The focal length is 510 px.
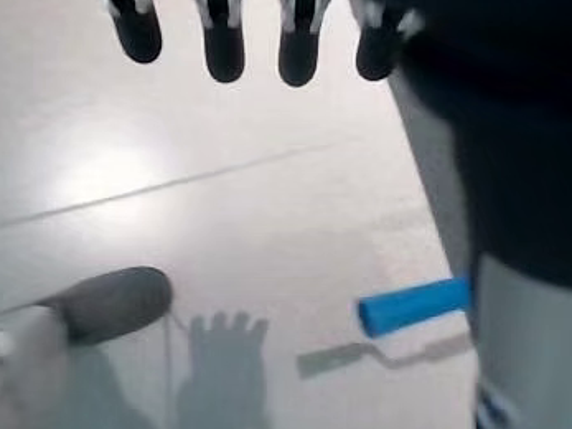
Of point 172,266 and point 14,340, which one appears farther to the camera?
point 172,266

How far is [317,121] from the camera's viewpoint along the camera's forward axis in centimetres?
67.6

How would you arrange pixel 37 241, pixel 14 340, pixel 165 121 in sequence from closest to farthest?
pixel 14 340 → pixel 37 241 → pixel 165 121

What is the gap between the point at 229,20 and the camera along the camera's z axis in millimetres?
177

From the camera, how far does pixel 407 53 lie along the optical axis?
0.080 metres

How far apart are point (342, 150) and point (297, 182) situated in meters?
0.074

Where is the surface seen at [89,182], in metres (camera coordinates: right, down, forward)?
(-0.229, -0.037, 0.603)

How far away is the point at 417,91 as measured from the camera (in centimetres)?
8.0

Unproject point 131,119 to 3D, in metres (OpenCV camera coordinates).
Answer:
(-0.189, -0.115, 0.634)

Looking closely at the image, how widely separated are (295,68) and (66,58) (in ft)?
1.720

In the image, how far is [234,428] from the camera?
55.8cm

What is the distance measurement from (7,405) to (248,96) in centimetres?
50.3

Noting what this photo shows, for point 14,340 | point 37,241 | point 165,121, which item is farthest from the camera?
point 165,121

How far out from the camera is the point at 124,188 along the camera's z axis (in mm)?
610

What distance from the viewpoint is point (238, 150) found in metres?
0.648

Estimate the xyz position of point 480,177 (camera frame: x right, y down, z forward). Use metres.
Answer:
(0.029, -0.006, 0.079)

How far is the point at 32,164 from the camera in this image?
59.3 centimetres

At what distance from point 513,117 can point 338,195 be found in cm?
58.7

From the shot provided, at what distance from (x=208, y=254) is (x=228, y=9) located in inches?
17.98

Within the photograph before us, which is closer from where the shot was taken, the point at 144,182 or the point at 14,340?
the point at 14,340

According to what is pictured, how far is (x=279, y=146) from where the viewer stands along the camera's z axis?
658 mm

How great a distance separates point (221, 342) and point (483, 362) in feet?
1.639

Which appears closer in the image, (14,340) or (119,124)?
(14,340)
